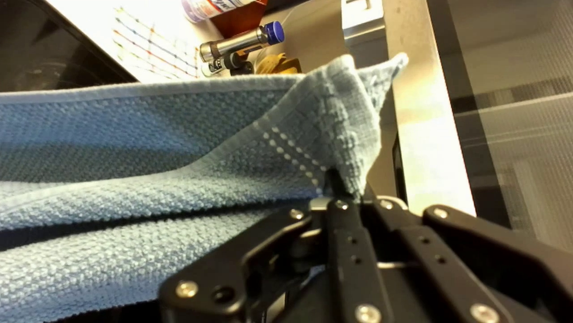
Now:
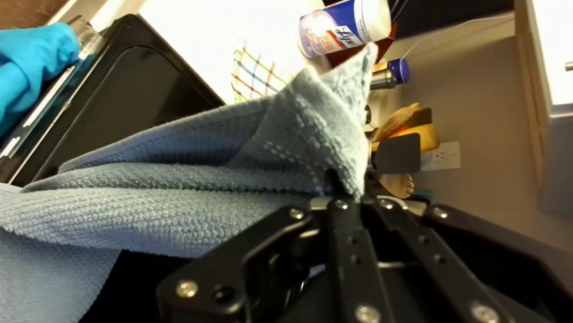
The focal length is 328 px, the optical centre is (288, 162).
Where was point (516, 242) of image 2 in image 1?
on the gripper
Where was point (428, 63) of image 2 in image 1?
[299, 25]
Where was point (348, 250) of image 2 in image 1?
on the gripper
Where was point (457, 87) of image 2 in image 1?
[320, 43]
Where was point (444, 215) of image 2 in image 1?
on the gripper
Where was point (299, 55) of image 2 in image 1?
[186, 20]
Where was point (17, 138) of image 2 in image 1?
out of view
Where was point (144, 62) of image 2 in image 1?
[15, 7]
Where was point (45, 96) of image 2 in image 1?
out of view
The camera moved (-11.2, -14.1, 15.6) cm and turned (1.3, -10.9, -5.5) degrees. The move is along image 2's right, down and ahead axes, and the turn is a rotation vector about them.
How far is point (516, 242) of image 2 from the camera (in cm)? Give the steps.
Same point in image 1: it moves with the camera, so can't triangulate
Depth ≈ 10.4 cm
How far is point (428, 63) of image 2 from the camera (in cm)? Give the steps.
Same point in image 1: (299, 25)
Lens distortion: small
Without the rotation = (299, 25) rotated by (-1.3, 10.9, 5.5) degrees = (375, 35)
Disparity in x = 375 − 428 = -53 px
Pixels from centre = 375 − 288 = 87 px
Depth = (focal length × move right − pixels from centre × move ahead) ÷ disparity = (328 × (-11.2) − 87 × 15.6) ÷ (-53) = (-3673.6 − 1357.2) ÷ (-53) = -5030.8 ÷ (-53) = 94.9 cm
